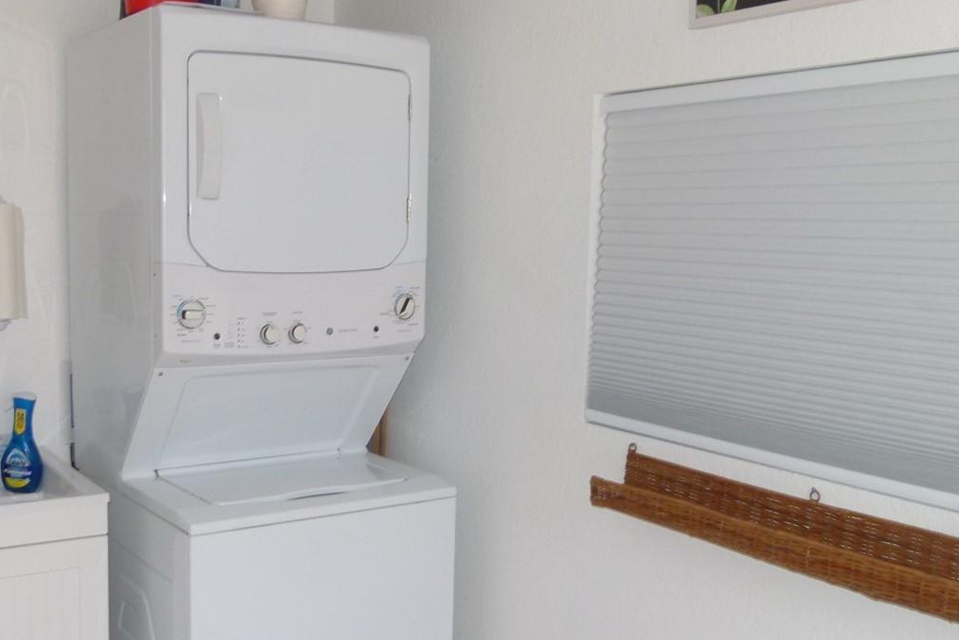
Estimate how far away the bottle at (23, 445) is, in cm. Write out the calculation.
Edges: (22, 395), (22, 493)
True span ≈ 22.8 cm
Apparent span = 493 - 395 = 98 px
Focal length ≈ 1090 px
Distance = focal length * true span / apparent span = 1090 * 22.8 / 98 = 253.6 cm
